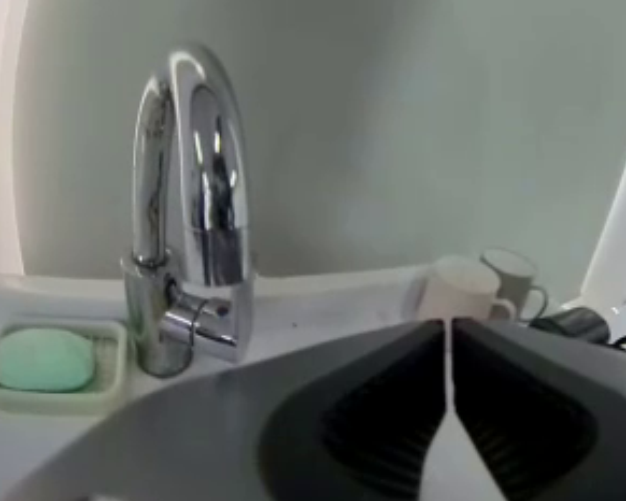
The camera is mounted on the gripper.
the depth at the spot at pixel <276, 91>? approx. 16.2 inches
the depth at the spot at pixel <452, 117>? approx. 19.4 inches
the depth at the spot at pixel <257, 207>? approx. 19.2 inches
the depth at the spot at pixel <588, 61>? approx. 19.5 inches
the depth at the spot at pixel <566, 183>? approx. 26.7 inches
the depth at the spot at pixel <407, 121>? approx. 18.8 inches
